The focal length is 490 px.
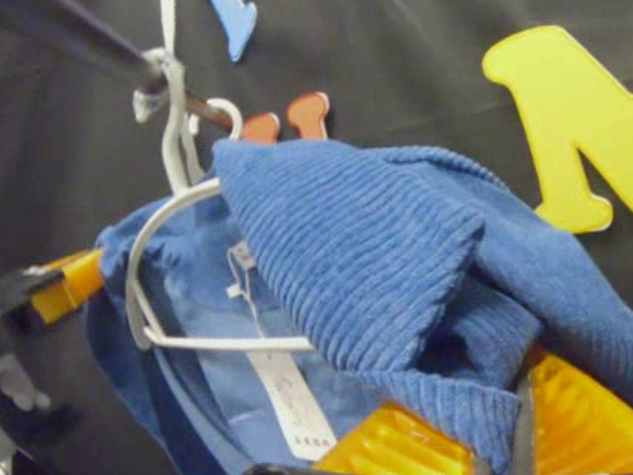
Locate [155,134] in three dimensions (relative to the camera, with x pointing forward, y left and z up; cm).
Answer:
(103.1, 38.3, 23.8)

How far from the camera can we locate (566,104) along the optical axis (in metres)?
0.48

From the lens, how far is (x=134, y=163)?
1.10 metres

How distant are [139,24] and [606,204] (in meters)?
1.14

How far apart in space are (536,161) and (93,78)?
1.14 meters

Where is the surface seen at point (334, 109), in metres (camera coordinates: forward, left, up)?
(0.798, -0.024, 0.247)

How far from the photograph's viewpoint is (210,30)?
1021 mm

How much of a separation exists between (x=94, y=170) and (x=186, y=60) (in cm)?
41.9

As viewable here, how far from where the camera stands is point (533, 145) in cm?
53.1

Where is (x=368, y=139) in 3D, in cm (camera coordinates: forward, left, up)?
(75.7, -8.2, 18.0)

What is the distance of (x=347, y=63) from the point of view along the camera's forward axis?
0.74 metres

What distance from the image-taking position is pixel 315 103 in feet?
2.73

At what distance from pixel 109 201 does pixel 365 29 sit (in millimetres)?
870

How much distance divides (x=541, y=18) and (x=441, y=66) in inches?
6.60

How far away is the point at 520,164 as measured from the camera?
0.56 meters

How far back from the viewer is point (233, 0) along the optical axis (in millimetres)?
930

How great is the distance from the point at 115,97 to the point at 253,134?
426mm

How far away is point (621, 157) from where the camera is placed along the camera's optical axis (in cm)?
44.7
